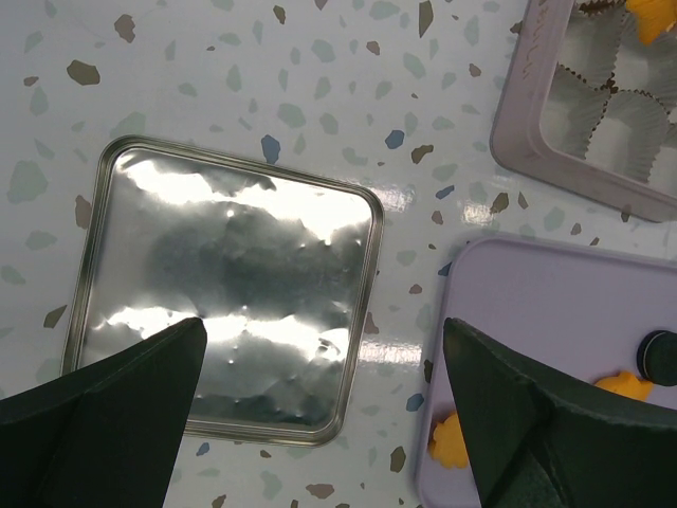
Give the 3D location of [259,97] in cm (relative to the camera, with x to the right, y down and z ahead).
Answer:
(-5.8, -10.7, 27.7)

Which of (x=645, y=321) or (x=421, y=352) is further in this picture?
(x=645, y=321)

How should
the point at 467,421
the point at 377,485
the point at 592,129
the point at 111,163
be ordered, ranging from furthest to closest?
the point at 377,485 > the point at 592,129 > the point at 111,163 > the point at 467,421

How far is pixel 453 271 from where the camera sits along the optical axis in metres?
0.305

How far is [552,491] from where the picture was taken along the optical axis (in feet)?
0.242

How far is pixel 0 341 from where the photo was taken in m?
0.255

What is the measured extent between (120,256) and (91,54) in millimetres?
128

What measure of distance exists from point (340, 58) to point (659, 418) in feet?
0.926

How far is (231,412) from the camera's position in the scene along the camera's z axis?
284mm

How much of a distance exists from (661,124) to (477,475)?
316 millimetres

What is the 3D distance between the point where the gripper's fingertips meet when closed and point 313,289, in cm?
14.3

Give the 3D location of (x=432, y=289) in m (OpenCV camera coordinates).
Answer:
(0.065, 0.024, 0.309)

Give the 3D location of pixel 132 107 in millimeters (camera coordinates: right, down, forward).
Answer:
(-136, -96, 262)

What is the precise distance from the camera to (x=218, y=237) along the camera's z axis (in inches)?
10.87

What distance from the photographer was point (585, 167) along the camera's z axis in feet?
0.891

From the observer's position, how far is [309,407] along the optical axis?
294 mm

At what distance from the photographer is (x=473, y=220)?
0.313 metres

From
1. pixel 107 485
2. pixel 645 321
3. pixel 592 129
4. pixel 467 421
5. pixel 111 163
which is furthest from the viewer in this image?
pixel 645 321

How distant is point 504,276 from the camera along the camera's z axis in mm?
318

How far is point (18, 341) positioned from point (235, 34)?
0.241m

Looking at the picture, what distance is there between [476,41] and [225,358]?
29.3 cm

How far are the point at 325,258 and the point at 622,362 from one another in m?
0.268

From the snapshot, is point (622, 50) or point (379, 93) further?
point (622, 50)

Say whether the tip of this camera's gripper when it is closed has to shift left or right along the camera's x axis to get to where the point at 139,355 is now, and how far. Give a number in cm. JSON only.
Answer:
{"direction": "left", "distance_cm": 4.4}

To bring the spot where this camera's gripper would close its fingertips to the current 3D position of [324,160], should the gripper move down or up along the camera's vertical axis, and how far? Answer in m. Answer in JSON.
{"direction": "up", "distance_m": 0.092}

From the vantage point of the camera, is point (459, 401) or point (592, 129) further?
point (592, 129)

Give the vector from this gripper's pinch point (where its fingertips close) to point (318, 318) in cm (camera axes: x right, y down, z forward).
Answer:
(-1.1, 1.8, 14.4)
